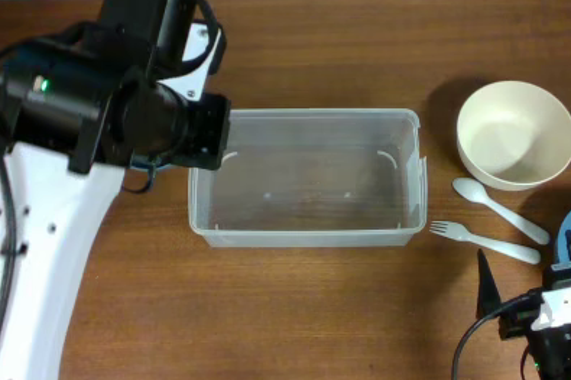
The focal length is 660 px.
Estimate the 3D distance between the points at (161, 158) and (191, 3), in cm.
14.5
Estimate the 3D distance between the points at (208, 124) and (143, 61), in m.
0.127
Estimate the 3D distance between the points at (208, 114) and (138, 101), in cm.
15.9
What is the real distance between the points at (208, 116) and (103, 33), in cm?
13.6
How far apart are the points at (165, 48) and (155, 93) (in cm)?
5.4
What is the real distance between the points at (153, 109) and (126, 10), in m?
0.072
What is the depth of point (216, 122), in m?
0.564
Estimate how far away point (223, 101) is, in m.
0.564
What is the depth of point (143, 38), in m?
0.445
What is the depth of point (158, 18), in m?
0.459
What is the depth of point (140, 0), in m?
0.446
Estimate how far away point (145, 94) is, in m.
0.416
